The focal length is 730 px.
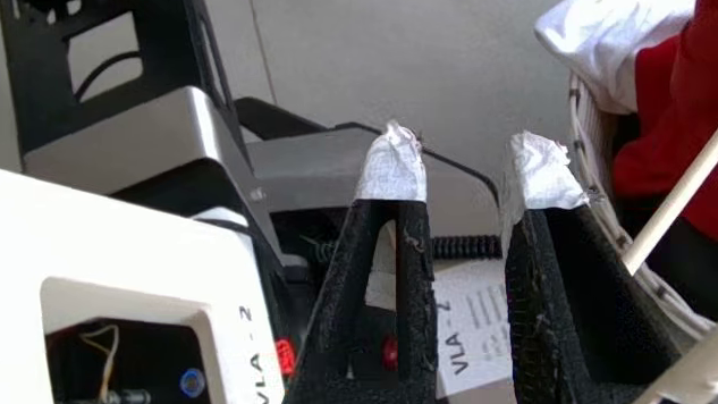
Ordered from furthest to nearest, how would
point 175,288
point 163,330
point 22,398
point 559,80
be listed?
point 559,80, point 163,330, point 175,288, point 22,398

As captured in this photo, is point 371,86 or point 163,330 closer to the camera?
point 163,330

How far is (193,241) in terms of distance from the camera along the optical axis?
0.402 m

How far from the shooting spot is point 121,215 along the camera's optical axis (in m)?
0.345

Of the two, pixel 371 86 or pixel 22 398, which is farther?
pixel 371 86

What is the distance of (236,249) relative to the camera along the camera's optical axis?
0.447 meters

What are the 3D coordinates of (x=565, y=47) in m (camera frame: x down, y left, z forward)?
(-0.116, -0.154, 0.536)

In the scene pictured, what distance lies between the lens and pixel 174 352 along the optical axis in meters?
0.465

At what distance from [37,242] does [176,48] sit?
0.794ft

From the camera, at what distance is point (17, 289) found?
0.873 feet

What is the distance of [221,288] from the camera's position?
41.6 centimetres

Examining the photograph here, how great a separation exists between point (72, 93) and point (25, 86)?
0.123 ft

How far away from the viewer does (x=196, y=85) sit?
484mm

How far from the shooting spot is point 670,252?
0.500m

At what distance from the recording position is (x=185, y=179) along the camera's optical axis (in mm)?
471

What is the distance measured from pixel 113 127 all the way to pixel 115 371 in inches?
6.11

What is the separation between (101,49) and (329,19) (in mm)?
502

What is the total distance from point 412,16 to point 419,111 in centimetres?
13.3

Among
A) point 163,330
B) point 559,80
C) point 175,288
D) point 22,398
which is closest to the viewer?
point 22,398

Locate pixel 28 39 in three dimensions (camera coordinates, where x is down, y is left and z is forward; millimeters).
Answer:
(-118, 238, 539)

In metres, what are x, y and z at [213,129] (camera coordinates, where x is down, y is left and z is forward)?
(-0.047, 0.092, 0.475)

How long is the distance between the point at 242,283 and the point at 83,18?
0.237 metres

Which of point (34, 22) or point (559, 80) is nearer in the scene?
point (34, 22)
